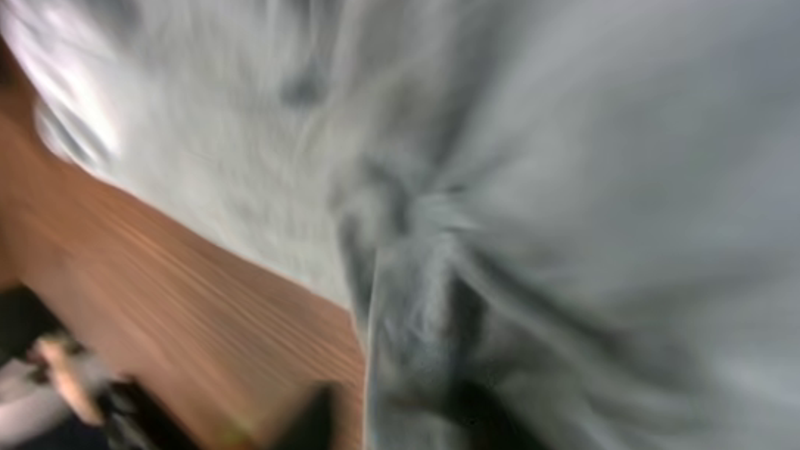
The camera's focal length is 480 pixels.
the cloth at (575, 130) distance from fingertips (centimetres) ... 6.2
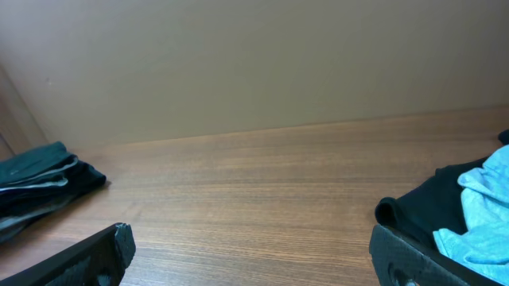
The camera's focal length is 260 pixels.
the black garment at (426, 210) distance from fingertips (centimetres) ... 29.3
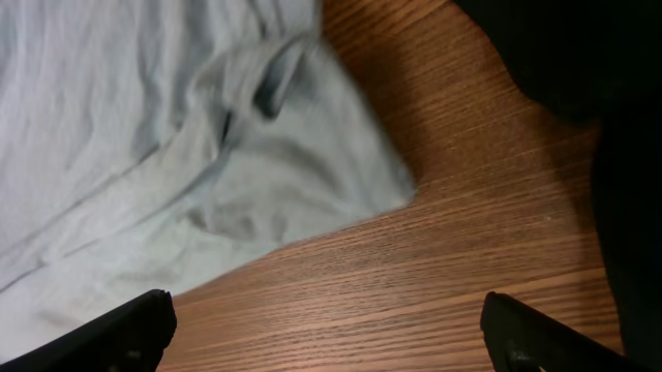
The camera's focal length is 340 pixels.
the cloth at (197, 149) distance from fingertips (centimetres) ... 13.2
